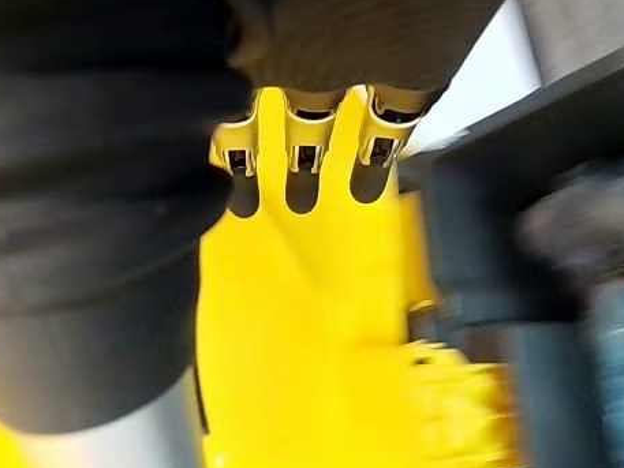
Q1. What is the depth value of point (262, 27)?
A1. ~6.0 centimeters

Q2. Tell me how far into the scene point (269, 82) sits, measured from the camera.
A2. ~8.0 centimeters

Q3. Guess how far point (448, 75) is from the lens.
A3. ~8.8 centimeters

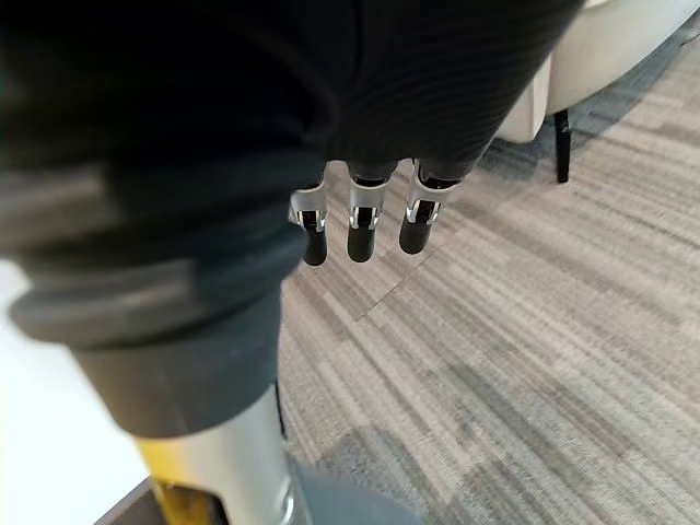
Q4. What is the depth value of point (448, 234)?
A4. ~70.1 centimeters

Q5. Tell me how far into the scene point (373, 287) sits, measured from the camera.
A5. ~72.4 centimeters

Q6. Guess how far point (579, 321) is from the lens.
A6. ~52.2 centimeters

